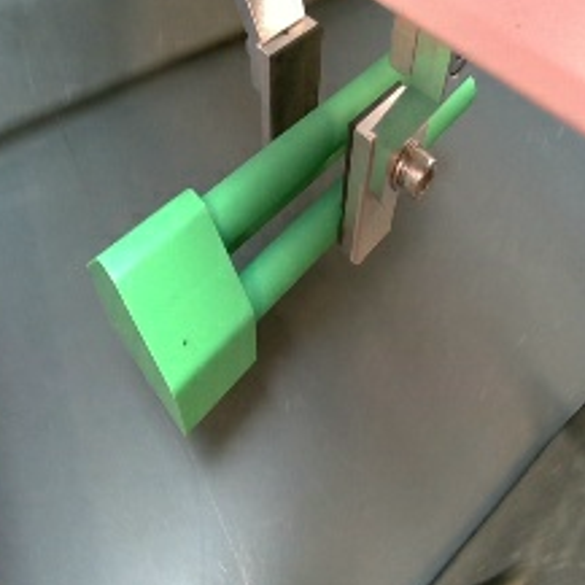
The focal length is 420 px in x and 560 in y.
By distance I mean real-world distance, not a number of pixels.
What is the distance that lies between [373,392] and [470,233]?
0.238 feet

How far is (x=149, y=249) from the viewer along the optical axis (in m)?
0.09

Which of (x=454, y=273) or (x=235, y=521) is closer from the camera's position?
(x=235, y=521)

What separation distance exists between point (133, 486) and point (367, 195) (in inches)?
3.80

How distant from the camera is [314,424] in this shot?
0.14 meters

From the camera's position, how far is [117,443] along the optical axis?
0.14 meters

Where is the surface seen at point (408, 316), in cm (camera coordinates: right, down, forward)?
(4.4, 0.7, 15.9)

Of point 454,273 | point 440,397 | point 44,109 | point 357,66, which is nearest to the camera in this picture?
point 440,397

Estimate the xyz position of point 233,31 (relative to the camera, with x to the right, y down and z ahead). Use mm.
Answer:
(-32, -107, 227)

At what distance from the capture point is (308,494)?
0.13 m

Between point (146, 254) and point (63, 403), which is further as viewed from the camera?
point (63, 403)

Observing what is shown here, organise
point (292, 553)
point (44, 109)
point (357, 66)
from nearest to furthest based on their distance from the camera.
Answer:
1. point (292, 553)
2. point (44, 109)
3. point (357, 66)

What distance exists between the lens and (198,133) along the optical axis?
0.663ft

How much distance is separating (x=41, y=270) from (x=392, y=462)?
0.466 ft

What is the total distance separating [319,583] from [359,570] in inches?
0.47

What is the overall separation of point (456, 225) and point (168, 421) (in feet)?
0.42

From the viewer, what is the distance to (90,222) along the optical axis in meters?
0.18

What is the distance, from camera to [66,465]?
13.3 cm

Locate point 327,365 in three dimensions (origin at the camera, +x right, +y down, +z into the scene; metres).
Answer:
(0.012, 0.019, 0.150)

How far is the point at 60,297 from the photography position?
6.31 inches

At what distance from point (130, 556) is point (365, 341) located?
91mm

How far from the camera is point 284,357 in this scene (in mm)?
151

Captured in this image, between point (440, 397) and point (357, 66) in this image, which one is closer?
point (440, 397)
